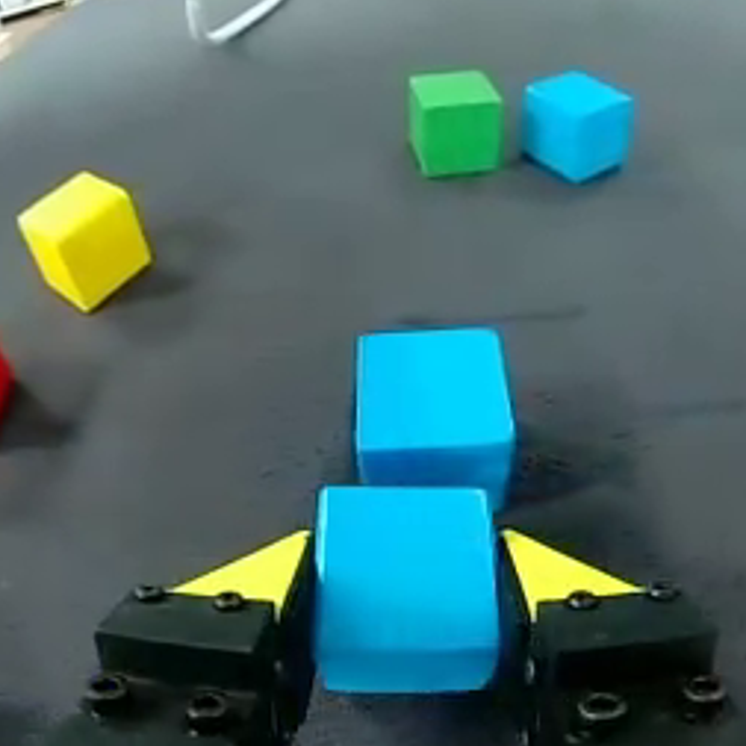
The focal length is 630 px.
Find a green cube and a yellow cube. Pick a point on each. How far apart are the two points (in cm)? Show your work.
Green cube: pixel (458, 101), depth ≈ 21.7 cm
Yellow cube: pixel (86, 234), depth ≈ 17.1 cm
Offset in the image plane ≈ 12.7 cm
Depth offset = 21.7 - 17.1 = 4.6 cm
Distance = sqrt(offset in the image plane^2 + depth offset^2) = sqrt(12.7^2 + 4.6^2) = 13.5 cm
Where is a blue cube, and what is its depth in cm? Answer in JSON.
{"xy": [405, 555], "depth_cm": 9.5}
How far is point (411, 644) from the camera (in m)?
0.08
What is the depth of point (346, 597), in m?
0.09
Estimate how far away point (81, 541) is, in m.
0.13
